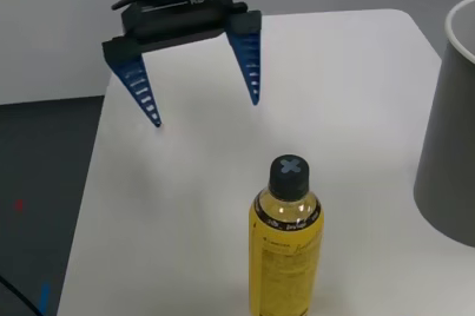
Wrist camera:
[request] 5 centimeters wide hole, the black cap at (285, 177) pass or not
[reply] yes
